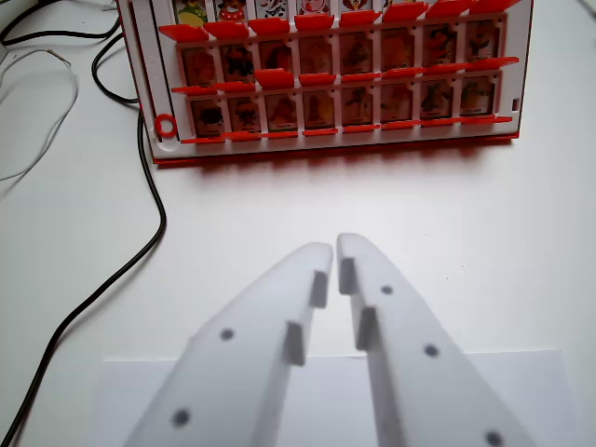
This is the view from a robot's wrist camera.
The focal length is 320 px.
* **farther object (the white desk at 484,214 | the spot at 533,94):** The spot at 533,94
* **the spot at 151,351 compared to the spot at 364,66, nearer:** The spot at 151,351
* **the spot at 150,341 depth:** 22.1 cm
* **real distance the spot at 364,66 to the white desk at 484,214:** 14.8 cm
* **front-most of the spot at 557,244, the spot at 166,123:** The spot at 557,244
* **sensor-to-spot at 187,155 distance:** 28.5 cm
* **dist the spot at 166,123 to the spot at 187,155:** 3.1 cm
